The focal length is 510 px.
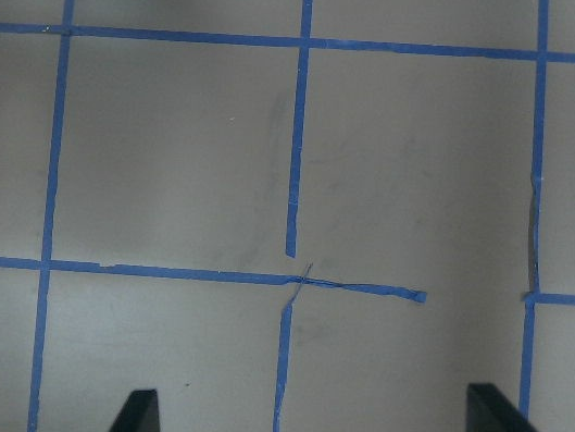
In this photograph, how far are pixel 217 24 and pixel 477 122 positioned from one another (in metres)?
0.28

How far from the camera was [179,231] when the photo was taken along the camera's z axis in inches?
19.74

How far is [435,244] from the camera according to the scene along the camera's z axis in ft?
1.66

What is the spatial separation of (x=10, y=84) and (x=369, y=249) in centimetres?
39.8

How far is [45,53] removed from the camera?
503 millimetres

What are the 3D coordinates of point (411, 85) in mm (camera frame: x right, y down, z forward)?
(123, -130, 508)

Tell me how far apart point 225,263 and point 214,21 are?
0.24 meters

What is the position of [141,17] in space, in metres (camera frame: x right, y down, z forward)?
(-0.147, -0.200, 0.505)

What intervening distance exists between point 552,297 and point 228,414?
0.34 meters

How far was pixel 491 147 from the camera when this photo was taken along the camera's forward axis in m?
0.51

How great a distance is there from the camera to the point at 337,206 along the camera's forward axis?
1.655 feet

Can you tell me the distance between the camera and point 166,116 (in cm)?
50.4

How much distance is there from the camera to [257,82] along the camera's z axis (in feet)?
1.66

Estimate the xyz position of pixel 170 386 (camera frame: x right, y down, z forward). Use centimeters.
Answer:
(-11.7, 17.0, 49.8)

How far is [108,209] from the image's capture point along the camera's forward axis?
0.50 m

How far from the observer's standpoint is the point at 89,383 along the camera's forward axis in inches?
19.56

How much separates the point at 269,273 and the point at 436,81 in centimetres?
25.4

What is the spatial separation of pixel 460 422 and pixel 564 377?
0.368 ft
